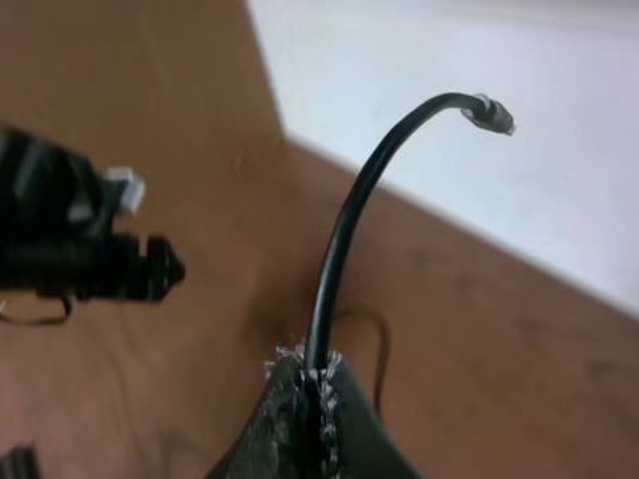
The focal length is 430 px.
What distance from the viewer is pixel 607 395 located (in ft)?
1.68

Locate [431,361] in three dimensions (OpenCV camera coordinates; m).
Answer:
(0.151, 0.164, 0.587)

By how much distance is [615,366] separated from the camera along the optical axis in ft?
1.75

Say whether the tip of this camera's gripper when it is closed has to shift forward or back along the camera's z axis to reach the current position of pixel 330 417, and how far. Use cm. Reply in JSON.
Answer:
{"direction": "back", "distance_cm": 2.8}

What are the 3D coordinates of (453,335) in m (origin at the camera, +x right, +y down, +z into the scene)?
(0.186, 0.135, 0.607)

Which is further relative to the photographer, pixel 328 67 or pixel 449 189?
pixel 328 67

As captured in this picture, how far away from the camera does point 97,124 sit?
31.63 inches

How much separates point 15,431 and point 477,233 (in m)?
0.80

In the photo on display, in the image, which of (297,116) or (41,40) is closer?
(41,40)

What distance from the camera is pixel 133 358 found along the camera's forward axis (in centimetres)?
69.6

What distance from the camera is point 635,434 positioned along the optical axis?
0.48 metres

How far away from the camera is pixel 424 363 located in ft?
1.93

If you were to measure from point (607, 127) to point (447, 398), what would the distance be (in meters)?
0.36

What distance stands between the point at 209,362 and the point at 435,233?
1.401 ft

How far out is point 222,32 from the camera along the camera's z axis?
2.841ft

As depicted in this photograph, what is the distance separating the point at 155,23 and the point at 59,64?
0.18m

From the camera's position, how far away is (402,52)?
2.051ft

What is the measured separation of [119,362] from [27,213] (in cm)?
45.5

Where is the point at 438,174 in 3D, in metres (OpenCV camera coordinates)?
(0.196, -0.106, 0.718)

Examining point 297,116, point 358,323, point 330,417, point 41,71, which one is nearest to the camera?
point 330,417

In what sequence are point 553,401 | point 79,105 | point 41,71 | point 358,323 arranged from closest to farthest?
point 553,401, point 358,323, point 41,71, point 79,105

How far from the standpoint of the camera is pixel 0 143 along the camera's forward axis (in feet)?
0.97

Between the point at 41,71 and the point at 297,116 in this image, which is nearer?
the point at 41,71

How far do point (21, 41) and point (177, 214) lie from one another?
41.3cm

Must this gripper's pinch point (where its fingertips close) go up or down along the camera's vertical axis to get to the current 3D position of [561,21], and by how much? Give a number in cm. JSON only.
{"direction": "up", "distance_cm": 25.4}

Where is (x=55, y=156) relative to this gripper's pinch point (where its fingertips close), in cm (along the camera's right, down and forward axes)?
(-19.7, -9.7, 22.3)

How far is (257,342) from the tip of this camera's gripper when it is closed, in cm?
59.5
